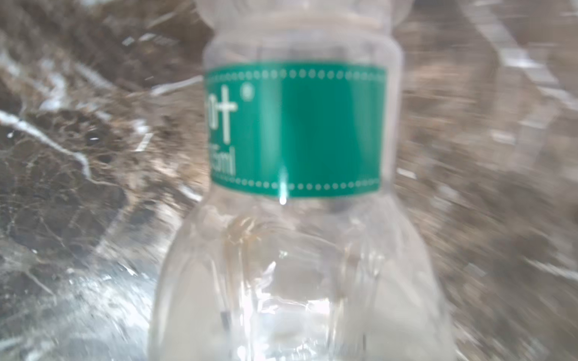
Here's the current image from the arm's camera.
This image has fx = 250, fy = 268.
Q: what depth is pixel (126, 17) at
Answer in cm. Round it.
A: 15cm
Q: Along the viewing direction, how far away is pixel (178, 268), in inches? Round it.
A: 7in
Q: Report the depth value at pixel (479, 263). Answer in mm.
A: 260mm
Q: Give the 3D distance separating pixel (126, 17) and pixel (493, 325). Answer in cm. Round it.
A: 43cm
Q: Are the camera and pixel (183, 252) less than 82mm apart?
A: no
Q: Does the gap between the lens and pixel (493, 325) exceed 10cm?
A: yes
